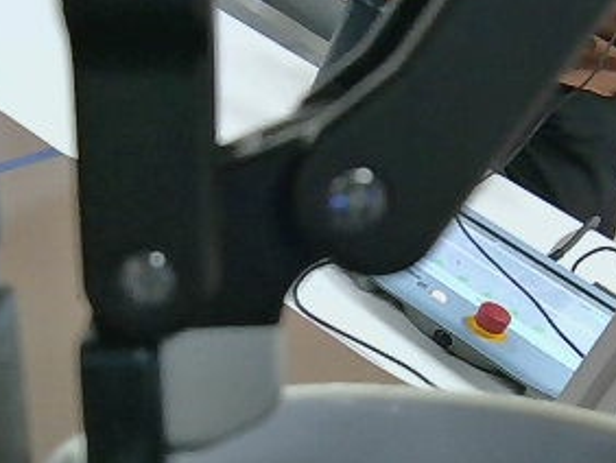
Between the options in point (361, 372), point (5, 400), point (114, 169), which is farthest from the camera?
point (361, 372)

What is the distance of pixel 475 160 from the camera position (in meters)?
0.09

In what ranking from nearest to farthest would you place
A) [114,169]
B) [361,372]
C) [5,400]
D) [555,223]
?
[114,169] < [5,400] < [361,372] < [555,223]

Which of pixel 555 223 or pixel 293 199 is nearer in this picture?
pixel 293 199

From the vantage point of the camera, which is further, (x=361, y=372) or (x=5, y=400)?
(x=361, y=372)

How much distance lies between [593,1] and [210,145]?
33 mm

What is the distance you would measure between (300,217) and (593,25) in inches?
1.14

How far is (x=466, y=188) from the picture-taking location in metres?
0.09

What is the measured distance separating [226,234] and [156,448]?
0.03 m

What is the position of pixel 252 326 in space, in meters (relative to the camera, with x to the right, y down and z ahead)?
(-0.005, 0.009, 0.099)

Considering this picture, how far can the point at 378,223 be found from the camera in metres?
0.09

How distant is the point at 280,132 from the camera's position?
90 mm

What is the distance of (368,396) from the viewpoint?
0.15 metres

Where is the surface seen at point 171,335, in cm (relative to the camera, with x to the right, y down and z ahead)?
(-1.3, 1.0, 9.7)

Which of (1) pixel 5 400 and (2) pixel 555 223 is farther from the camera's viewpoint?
(2) pixel 555 223

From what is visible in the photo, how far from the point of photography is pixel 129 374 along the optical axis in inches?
3.90

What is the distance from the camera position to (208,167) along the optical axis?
87 mm

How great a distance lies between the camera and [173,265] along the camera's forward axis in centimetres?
9.1

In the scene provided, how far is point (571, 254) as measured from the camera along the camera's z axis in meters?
1.13

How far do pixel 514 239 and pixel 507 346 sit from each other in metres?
0.21

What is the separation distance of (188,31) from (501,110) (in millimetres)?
26

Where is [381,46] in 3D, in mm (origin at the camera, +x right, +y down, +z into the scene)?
(6, -16, 89)

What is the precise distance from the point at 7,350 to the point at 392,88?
5.1cm
